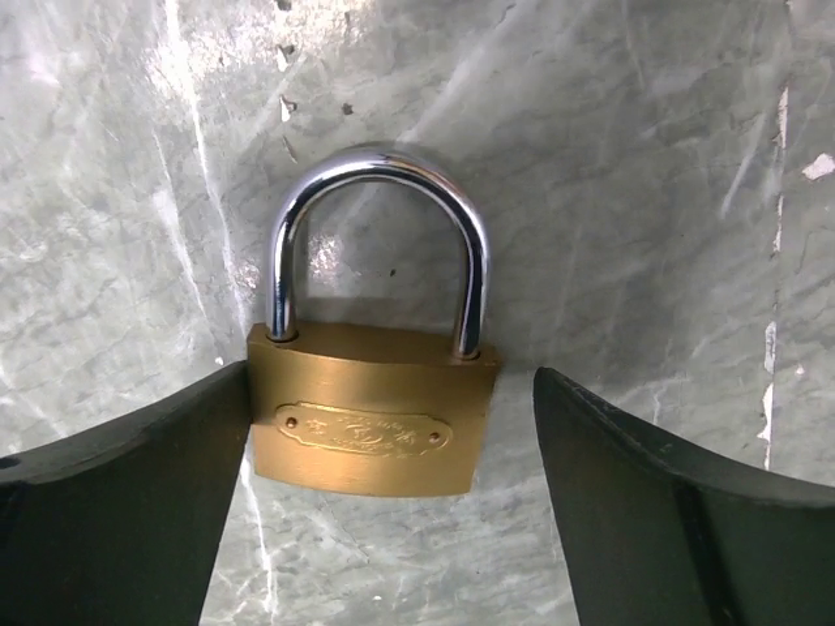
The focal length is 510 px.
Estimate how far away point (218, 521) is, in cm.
12.3
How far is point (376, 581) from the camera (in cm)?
20.4
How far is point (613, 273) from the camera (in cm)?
13.4
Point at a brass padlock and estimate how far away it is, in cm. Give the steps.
Position in the image: (367, 410)
Edge pixels: (267, 300), (496, 351)
Span in pixels = √((496 - 267)² + (351 - 300)²) = 235 px
Actual span ≈ 6.3 cm
Distance from the camera = focal length × actual span / span in pixels = 510 × 6.3 / 235 = 13.7 cm
